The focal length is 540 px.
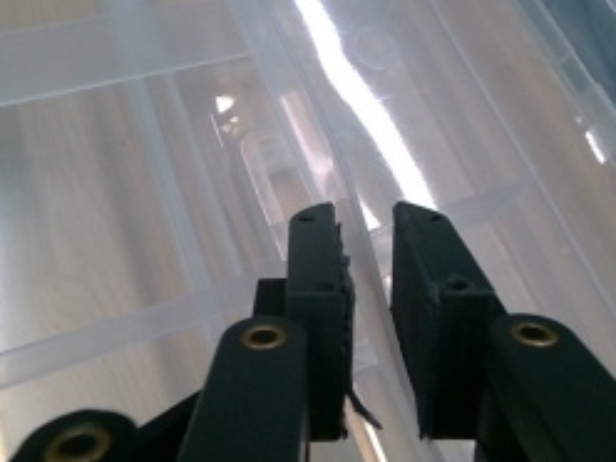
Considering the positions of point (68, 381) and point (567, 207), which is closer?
point (68, 381)

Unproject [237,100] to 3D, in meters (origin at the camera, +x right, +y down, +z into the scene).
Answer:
(-0.037, -0.068, 0.281)

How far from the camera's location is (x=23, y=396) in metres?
0.23

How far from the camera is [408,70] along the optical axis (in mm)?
306

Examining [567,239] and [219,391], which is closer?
[219,391]

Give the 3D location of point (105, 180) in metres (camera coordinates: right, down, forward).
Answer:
(-0.097, -0.025, 0.259)

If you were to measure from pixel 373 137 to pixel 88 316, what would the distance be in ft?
0.54

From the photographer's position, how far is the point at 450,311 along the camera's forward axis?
0.243 ft

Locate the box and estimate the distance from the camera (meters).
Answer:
[43, 222], 0.248 meters

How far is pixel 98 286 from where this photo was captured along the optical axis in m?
0.24

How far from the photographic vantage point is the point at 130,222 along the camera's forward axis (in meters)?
0.26

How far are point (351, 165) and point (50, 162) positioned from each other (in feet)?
0.48

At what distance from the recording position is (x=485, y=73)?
1.038ft

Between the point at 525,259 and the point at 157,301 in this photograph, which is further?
the point at 525,259

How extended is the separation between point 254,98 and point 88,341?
143 millimetres

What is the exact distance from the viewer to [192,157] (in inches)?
10.54

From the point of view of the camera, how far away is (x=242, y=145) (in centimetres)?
27.3

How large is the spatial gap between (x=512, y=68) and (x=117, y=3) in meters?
0.24
